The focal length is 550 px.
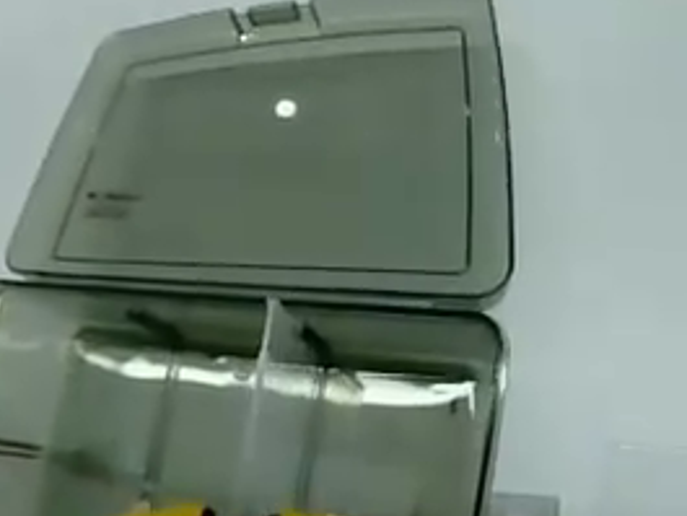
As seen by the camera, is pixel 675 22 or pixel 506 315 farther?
pixel 675 22

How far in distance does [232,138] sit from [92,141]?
0.204 ft

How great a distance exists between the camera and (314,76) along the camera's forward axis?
0.18 m

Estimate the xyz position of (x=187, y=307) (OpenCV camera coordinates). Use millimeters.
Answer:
(-45, 15, 156)

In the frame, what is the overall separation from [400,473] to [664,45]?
0.617 ft

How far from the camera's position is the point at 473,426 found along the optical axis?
15.2cm

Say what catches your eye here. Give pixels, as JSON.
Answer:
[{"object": "clear divider", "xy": [257, 387]}]

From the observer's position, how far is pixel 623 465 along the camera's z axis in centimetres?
13.9

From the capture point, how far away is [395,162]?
0.532 ft

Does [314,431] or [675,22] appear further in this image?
[675,22]

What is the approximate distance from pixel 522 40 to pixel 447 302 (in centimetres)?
12.8

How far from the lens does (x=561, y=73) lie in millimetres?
189

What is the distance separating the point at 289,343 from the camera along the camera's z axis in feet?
0.47

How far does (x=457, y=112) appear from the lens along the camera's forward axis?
0.16 metres

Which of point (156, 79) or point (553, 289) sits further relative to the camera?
point (156, 79)

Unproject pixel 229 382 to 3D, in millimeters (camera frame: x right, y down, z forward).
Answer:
(-37, 41, 175)

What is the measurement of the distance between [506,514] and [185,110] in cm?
16.8

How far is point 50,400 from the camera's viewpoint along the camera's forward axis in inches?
7.08
